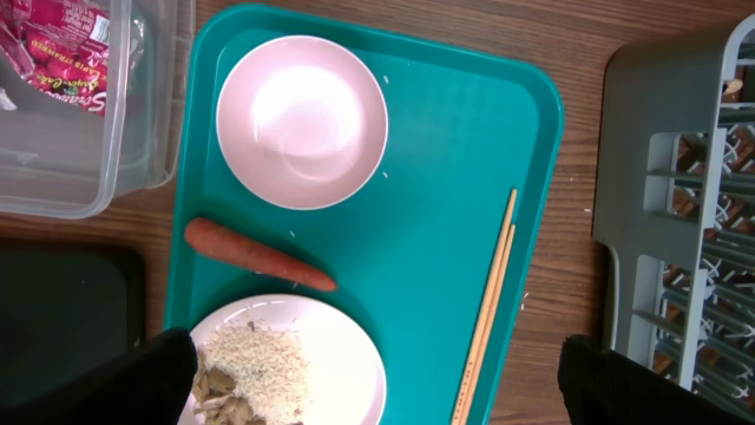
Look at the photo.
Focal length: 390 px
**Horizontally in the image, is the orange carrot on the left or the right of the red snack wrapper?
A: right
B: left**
A

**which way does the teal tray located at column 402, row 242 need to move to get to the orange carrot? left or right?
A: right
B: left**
B

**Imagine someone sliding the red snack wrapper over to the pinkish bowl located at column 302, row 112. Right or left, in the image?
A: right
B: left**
A

